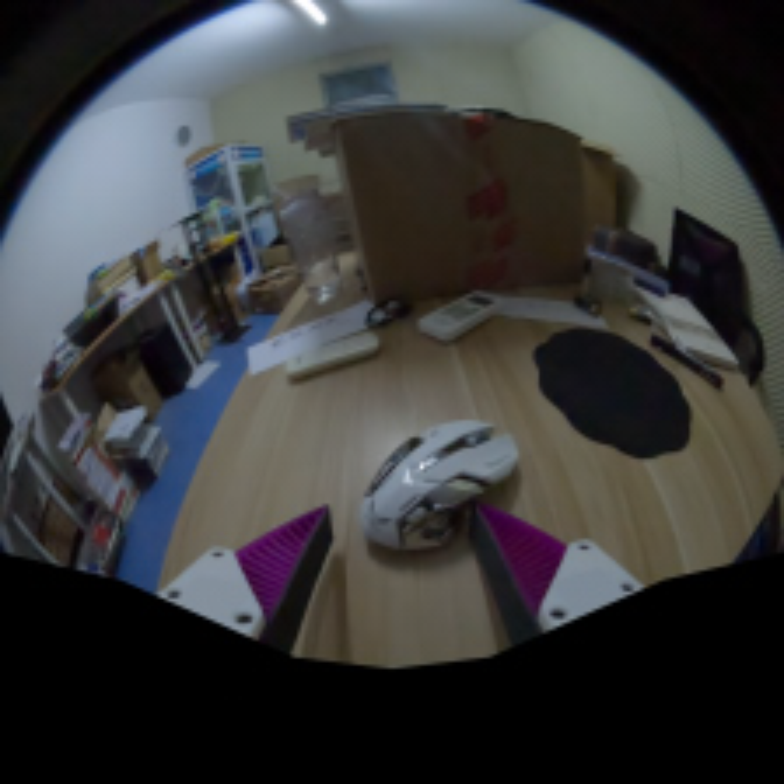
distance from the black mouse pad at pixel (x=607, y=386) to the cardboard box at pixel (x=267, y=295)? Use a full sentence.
A straight line from the black mouse pad at pixel (x=607, y=386) to the cardboard box at pixel (x=267, y=295) would be 106.3 in long.
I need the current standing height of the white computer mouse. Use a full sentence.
In this pose, the height of the white computer mouse is 1.9 in.
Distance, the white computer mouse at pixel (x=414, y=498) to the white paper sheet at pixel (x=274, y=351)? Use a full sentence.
Measured in 3D, the distance from the white computer mouse at pixel (x=414, y=498) to the white paper sheet at pixel (x=274, y=351) is 13.3 in.
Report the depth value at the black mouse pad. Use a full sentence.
The distance between the lens and the black mouse pad is 10.5 in.
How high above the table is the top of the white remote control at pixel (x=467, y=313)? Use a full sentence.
Measured up from the table, the highest point of the white remote control at pixel (x=467, y=313) is at 0.7 in.
